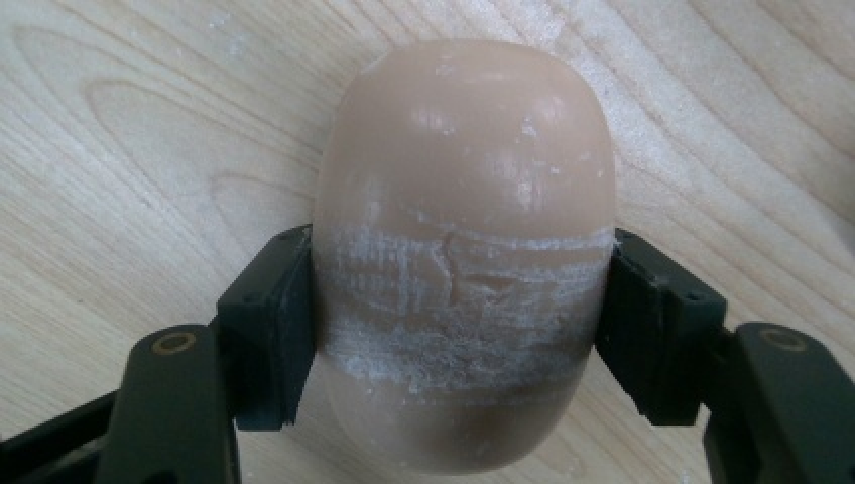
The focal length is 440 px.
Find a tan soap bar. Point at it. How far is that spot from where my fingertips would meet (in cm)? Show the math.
Where the fingertips would meet: pixel (461, 267), depth ≈ 11.2 cm
Tan soap bar: pixel (464, 265), depth ≈ 7.0 cm
Forward = object depth - fingertip depth = 7.0 - 11.2 = -4.2 cm
Right of the fingertips ≈ -0.3 cm
Down from the fingertips ≈ -0.3 cm
Straight-line distance = √(forward² + right² + down²) = √((-4.2)² + (-0.3)² + (-0.3)²) = 4.2 cm
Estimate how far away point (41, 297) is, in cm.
10.5
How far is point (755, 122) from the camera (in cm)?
9.4
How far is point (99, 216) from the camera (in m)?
0.099
